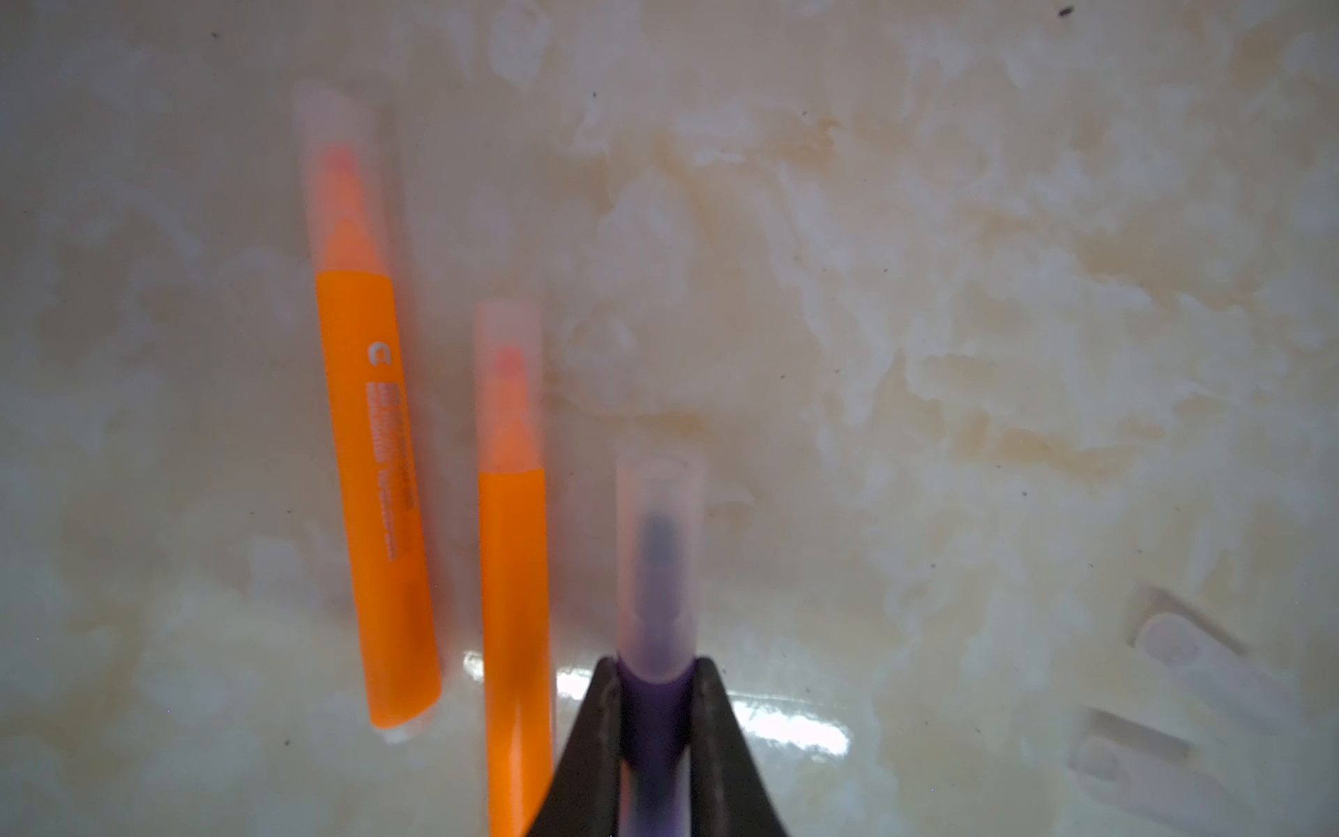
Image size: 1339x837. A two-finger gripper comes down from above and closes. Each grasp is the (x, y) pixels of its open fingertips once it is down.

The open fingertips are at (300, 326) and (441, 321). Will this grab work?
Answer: Yes

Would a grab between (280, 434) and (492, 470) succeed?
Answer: No

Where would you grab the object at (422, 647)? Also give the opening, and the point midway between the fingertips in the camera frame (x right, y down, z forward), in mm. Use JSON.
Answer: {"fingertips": [[287, 414], [478, 402]], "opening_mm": 43, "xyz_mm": [-63, -2, 110]}

